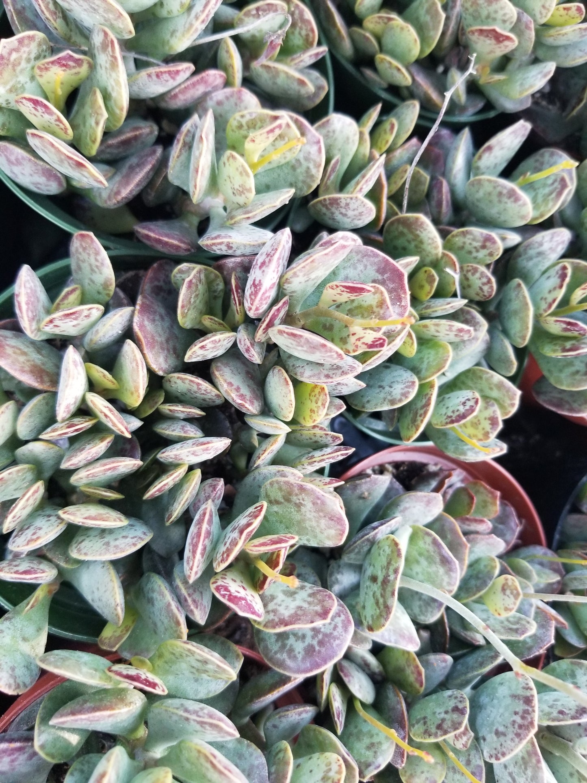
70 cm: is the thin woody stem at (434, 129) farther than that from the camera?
No
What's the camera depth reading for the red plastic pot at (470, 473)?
That's 35.5 cm.
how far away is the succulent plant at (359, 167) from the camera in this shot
The camera is 28.9 cm from the succulent plant at (359, 167).
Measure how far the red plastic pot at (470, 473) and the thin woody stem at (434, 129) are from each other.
My estimate is 14.9 cm.
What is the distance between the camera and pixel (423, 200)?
The camera is 31.5 cm from pixel (423, 200).
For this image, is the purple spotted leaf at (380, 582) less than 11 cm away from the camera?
No
